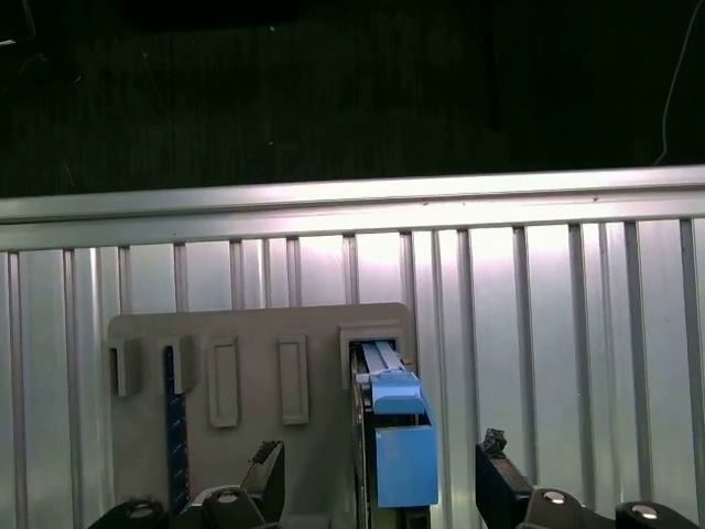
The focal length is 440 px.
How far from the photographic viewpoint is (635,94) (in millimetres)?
1115

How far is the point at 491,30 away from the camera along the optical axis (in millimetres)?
1125

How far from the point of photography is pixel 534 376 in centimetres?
30.3

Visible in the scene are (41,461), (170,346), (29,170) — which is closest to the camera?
(170,346)

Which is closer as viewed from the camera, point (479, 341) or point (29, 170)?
point (479, 341)

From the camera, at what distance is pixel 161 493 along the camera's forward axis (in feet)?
0.962

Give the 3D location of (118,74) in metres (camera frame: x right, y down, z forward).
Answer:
(-0.610, -0.507, 1.121)

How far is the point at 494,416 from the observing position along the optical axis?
303 mm

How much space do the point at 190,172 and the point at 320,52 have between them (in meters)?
0.459

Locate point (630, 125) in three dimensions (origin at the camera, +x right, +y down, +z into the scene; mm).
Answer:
(717, -372, 1111)

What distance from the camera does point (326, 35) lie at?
1.131 m

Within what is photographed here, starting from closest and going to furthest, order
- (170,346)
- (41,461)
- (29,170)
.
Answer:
(170,346)
(41,461)
(29,170)

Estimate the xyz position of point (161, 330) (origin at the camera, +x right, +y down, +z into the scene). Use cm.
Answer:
(-13.0, 4.1, 29.5)

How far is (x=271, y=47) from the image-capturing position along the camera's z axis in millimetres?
1128

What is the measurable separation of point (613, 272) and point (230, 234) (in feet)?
0.886

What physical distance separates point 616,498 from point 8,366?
0.436 meters

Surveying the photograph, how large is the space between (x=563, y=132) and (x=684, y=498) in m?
1.007

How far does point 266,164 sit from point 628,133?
934mm

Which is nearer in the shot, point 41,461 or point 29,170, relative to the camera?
point 41,461

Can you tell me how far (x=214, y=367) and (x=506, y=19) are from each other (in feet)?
3.968

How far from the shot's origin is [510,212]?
30.5cm

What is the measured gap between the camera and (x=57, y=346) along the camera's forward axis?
0.302 m

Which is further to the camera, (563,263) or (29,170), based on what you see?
(29,170)
